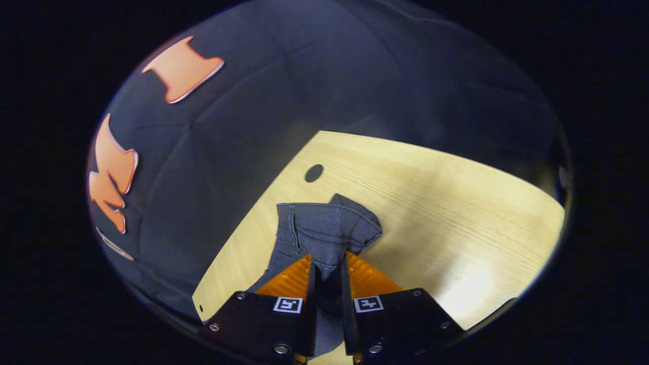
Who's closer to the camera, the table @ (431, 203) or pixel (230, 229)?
The table @ (431, 203).
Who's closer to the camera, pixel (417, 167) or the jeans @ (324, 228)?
The jeans @ (324, 228).
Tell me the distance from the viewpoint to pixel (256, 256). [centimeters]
31.1 cm.
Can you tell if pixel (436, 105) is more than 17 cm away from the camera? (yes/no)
Yes.
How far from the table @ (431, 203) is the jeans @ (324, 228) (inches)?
6.1 in.
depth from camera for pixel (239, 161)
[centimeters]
35.6 cm.
